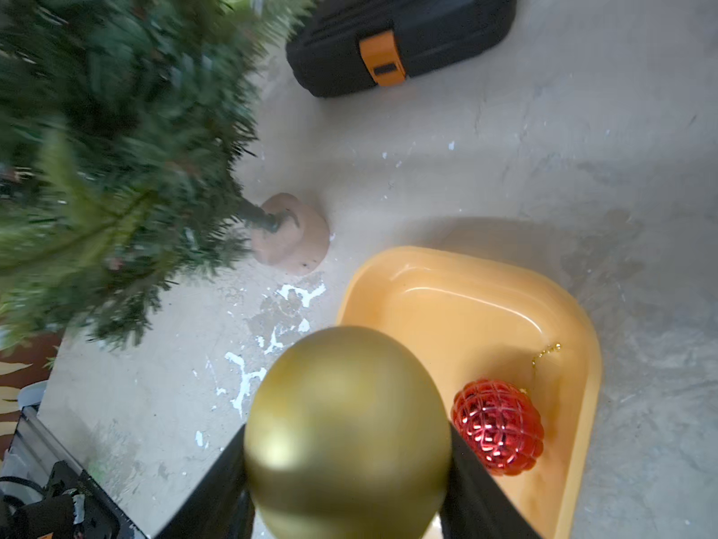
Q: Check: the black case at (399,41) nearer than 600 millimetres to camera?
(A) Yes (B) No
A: A
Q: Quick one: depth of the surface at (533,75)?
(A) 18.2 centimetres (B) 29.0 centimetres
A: B
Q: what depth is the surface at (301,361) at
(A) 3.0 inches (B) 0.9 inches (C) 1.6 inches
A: A
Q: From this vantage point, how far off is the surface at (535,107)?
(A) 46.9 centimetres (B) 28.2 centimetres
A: B
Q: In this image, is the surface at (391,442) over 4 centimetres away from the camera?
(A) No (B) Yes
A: B
